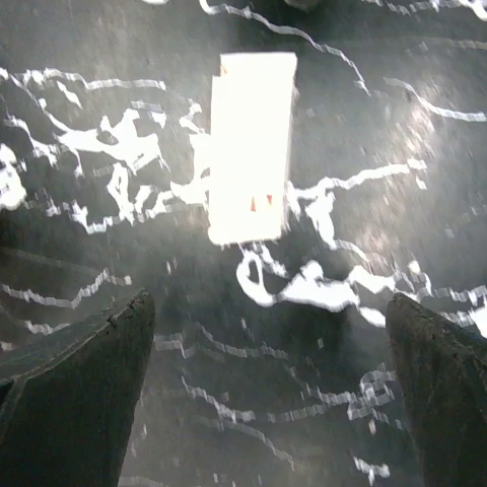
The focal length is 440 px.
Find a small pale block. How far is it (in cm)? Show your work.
Location: (253, 86)
Edge pixels: (242, 242), (254, 53)
Size in the image = sqrt((254 - 242)^2 + (242 - 53)^2) = 189 px
Actual size ≈ 7.2 cm
Depth = focal length * actual size / size in the image = 440 * 7.2 / 189 = 16.8 cm
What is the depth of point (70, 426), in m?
0.089
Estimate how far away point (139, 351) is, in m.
0.133
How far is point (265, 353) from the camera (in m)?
0.187
